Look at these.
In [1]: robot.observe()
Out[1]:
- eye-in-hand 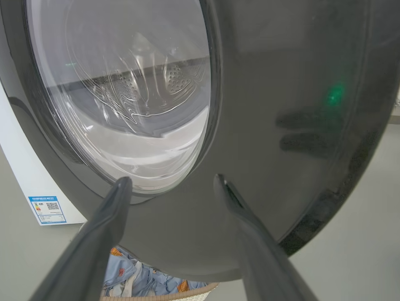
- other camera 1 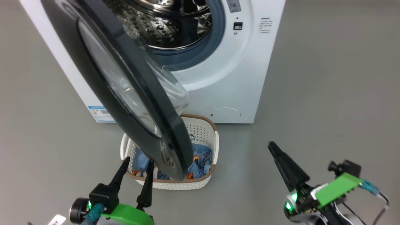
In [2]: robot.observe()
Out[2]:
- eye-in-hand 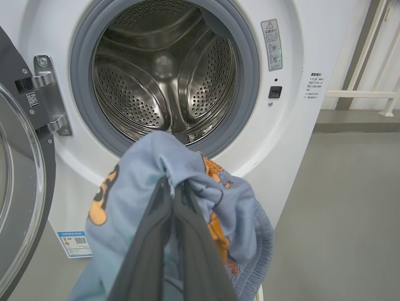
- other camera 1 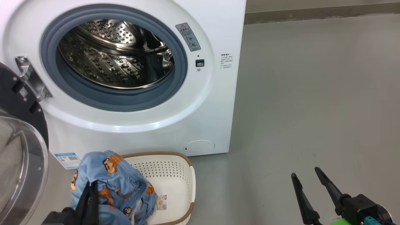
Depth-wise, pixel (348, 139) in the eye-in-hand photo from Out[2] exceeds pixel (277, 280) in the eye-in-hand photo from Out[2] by 0.676 m.
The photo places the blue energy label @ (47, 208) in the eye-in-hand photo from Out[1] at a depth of 0.483 m.
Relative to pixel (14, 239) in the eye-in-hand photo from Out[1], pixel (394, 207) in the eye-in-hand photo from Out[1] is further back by 0.321 m.
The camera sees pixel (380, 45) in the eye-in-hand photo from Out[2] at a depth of 1.172 m.
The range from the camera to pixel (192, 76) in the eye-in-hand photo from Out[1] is 0.419 m.
